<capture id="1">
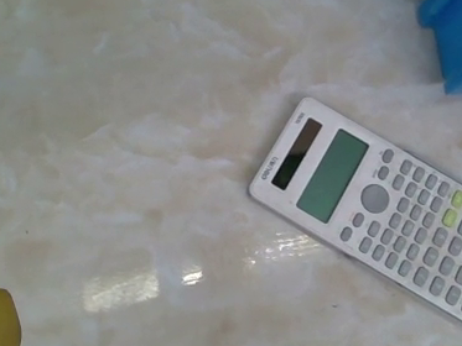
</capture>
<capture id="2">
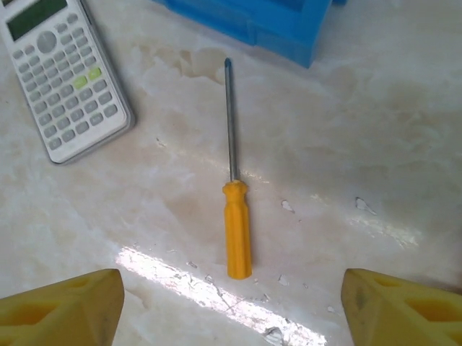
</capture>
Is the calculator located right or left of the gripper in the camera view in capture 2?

Left.

